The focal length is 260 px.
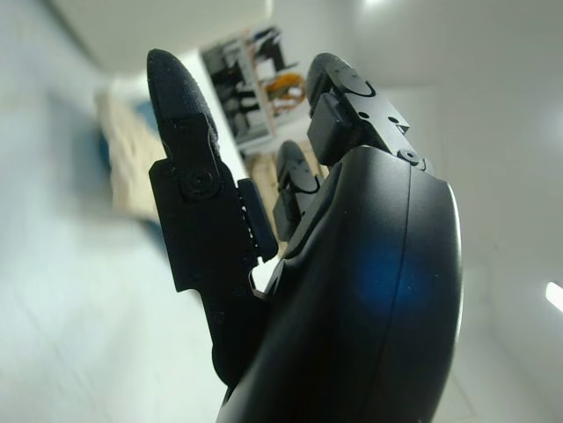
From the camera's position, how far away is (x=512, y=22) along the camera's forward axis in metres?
1.851

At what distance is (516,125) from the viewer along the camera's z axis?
6.662ft

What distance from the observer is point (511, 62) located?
76.77 inches

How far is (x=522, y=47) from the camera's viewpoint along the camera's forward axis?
184.0 cm

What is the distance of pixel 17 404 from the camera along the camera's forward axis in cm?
12.6

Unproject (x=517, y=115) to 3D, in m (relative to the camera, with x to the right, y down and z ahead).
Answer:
(1.905, -0.708, 2.009)

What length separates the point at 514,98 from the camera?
6.568 feet

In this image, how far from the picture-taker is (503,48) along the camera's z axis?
1970mm

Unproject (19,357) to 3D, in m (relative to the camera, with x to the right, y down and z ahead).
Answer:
(-0.135, 0.080, 0.135)

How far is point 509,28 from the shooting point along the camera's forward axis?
188.6 cm

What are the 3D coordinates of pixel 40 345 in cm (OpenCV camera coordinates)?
(-13.2, 7.9, 14.7)

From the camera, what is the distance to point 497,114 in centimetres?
214.5
